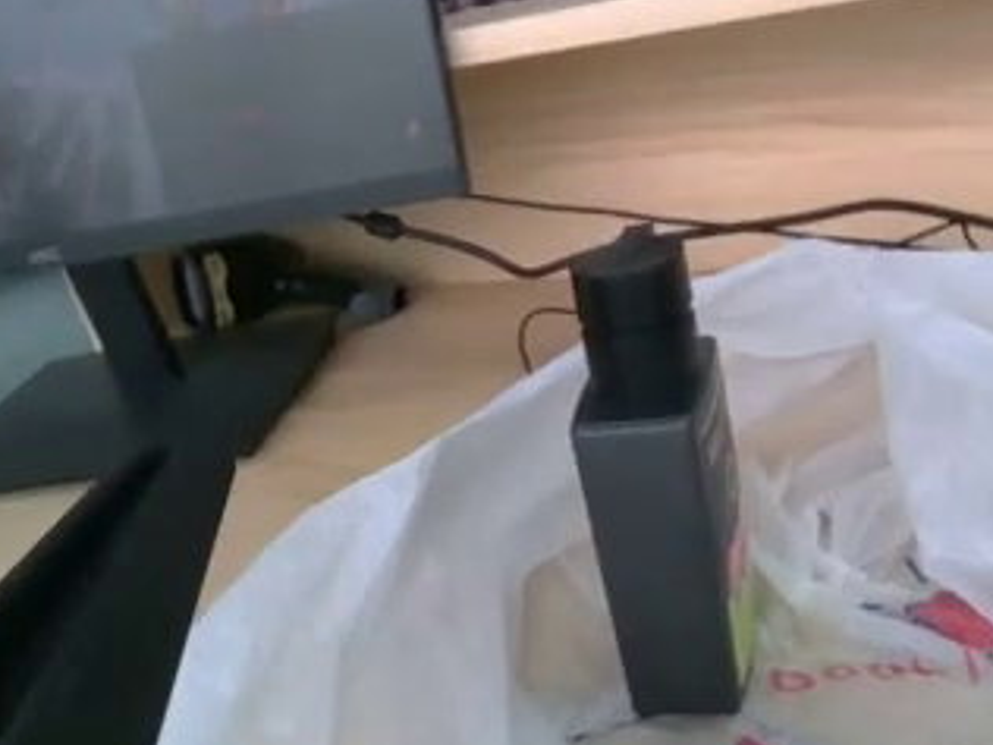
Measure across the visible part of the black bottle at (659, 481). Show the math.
Real size: about 13.9 cm
Opposite edges: (620, 239), (696, 711)
Size in pixels = sqrt((696 - 620)^2 + (711 - 239)^2) = 478 px
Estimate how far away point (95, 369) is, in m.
0.699
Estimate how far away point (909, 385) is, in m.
0.343
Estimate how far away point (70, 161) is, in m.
0.567
